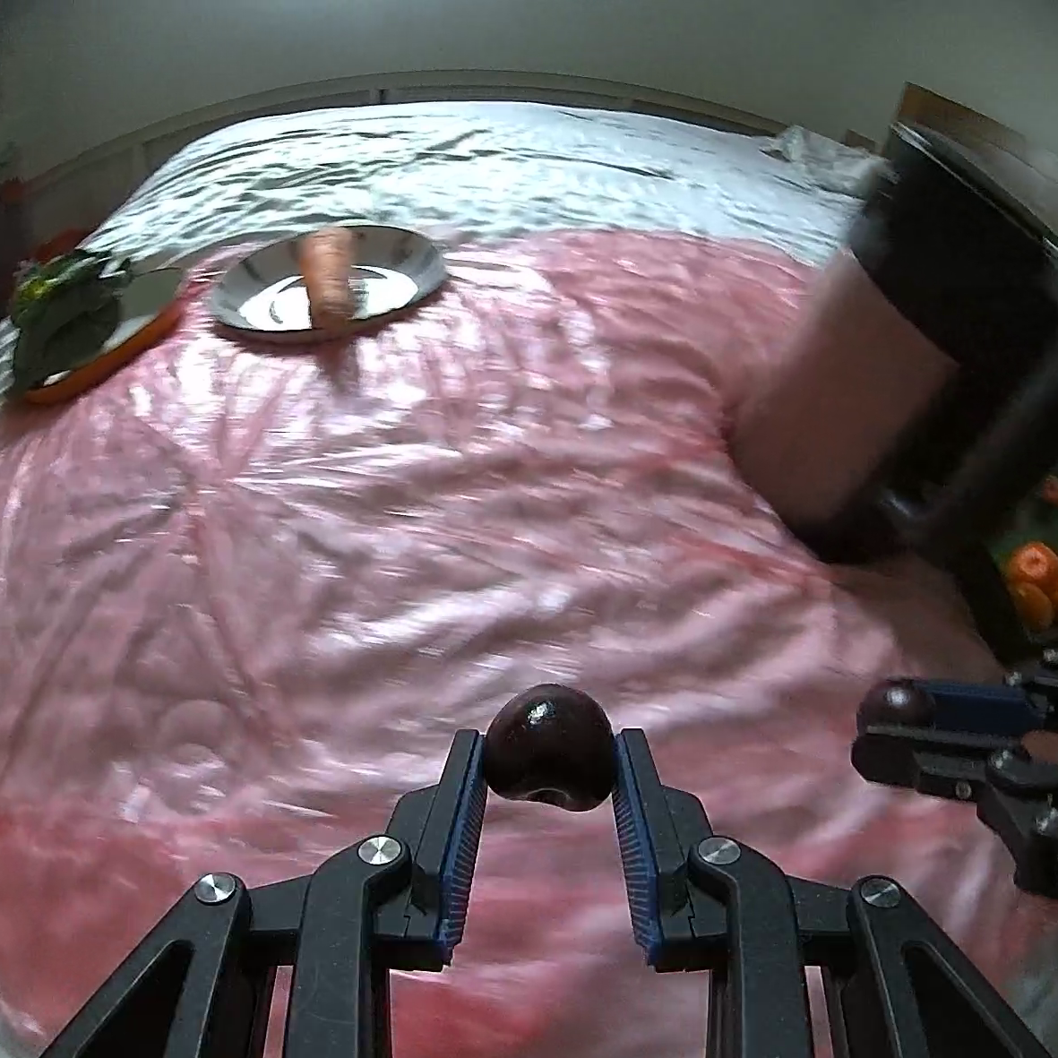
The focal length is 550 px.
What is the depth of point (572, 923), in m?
0.15
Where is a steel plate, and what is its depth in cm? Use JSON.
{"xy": [399, 279], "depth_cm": 37.1}
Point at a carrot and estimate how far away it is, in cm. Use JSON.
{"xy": [329, 274], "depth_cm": 29.2}
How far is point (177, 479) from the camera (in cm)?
22.8
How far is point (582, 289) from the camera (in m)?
0.35
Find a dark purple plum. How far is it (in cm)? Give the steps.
Position in the image: (548, 749)
Opposite edges: (486, 732), (616, 758)
Apparent size = √((616 − 486)² + (758 − 732)²) = 133 px
True size ≈ 2.7 cm
Distance = focal length × true size ÷ apparent size = 550 × 2.7 ÷ 133 = 11.2 cm
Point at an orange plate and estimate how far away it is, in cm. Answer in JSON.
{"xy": [121, 350], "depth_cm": 27.1}
